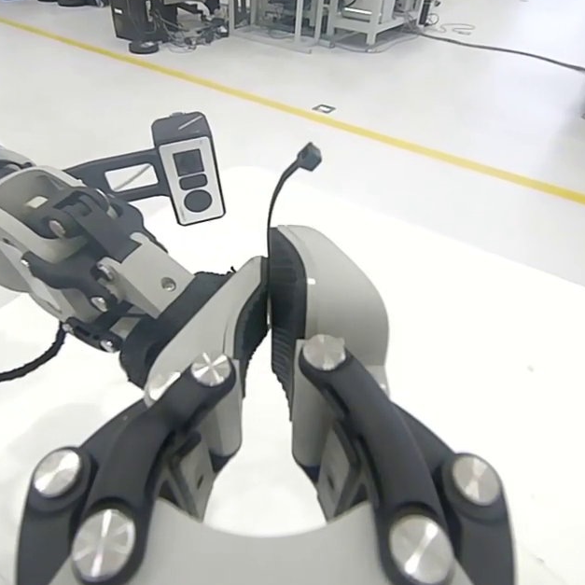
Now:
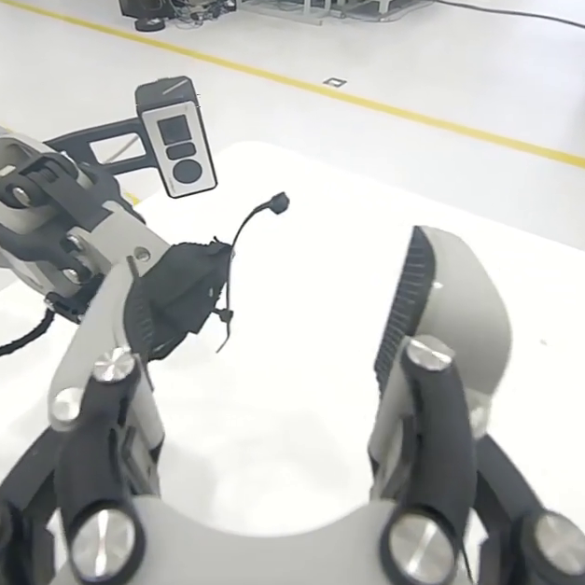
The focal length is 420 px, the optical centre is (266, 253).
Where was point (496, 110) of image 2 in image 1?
[478, 140]
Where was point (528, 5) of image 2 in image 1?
[507, 41]
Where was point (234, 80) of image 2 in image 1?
[226, 104]
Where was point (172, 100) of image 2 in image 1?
[187, 135]
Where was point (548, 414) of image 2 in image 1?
[534, 439]
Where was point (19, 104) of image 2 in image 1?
[10, 120]
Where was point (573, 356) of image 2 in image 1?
[557, 383]
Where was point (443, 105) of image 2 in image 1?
[428, 134]
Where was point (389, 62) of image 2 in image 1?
[376, 90]
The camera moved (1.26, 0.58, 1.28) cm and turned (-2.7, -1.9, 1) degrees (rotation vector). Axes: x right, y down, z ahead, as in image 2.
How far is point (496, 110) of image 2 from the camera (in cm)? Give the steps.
Match in image 1: (478, 140)
Lens distortion: small
Without the rotation = (478, 140) rotated by (2.7, 1.9, -1) degrees = (497, 112)
Parallax in y = 112 − 110 = 2 px, too small to triangulate
Estimated depth ≈ 235.5 cm
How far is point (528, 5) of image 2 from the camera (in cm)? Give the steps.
Match in image 1: (507, 41)
Lens distortion: small
Without the rotation = (507, 41) rotated by (2.7, 1.9, -1) degrees = (528, 6)
Parallax in y = 6 − 5 = 1 px, too small to triangulate
Estimated depth ≈ 379.4 cm
